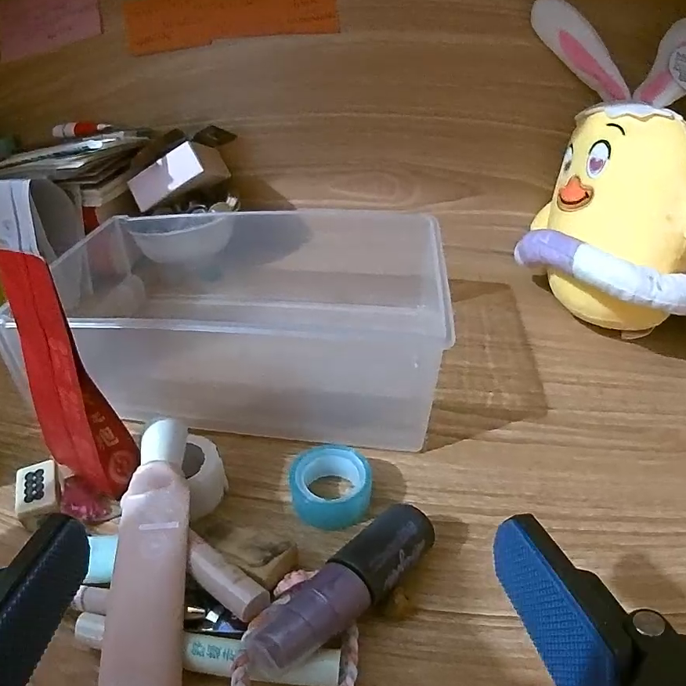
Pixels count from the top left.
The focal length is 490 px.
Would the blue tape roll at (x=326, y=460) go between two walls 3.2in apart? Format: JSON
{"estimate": true}
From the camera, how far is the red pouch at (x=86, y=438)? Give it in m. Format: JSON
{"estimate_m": 0.206}
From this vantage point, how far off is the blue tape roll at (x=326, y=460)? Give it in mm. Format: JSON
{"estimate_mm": 234}
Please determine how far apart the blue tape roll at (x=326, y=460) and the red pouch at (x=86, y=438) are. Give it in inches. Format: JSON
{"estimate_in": 4.5}
